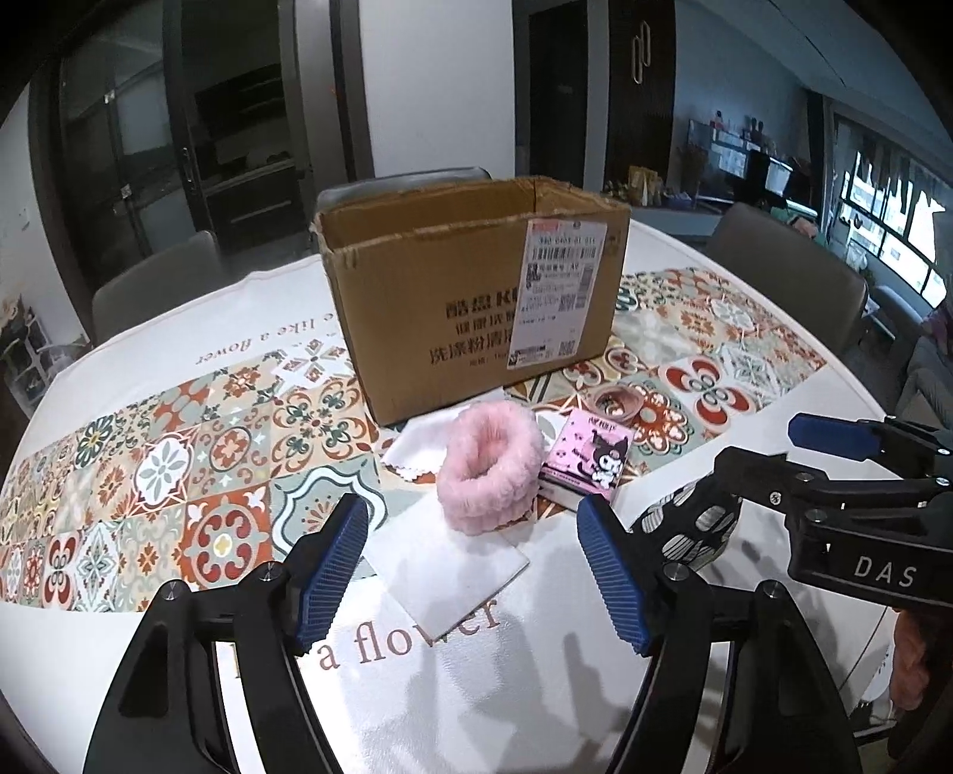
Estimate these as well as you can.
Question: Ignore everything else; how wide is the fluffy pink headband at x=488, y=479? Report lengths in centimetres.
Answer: 5.6 centimetres.

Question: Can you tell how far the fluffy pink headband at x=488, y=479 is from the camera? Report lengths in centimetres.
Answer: 19.8 centimetres.

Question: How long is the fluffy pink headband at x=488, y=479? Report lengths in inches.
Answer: 3.5 inches.

